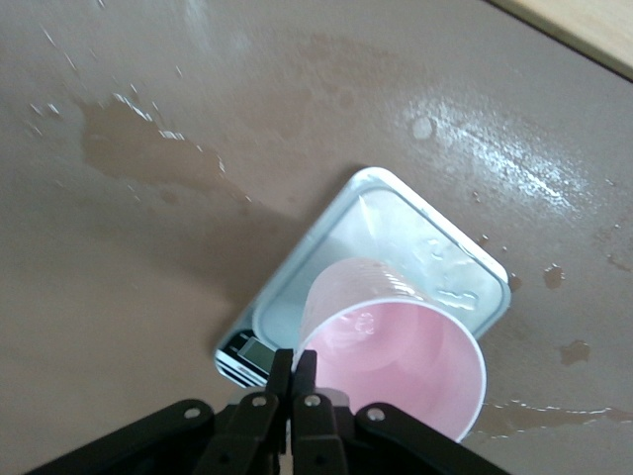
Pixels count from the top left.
Input: Depth estimate for the small pale-pink round cup at x=396, y=361, please.
Output: around 21.5 cm
Input: How far is it from the small pale-pink round cup at x=396, y=361 over to the spot at pixel x=73, y=273?
Output: around 25.5 cm
Input: delta depth the spot at pixel x=30, y=380 vs the spot at pixel x=39, y=86?
Output: around 6.3 cm
Input: Is the separation between the spot at pixel x=519, y=288 and the camera under 20 cm? Yes or no?
Output: no
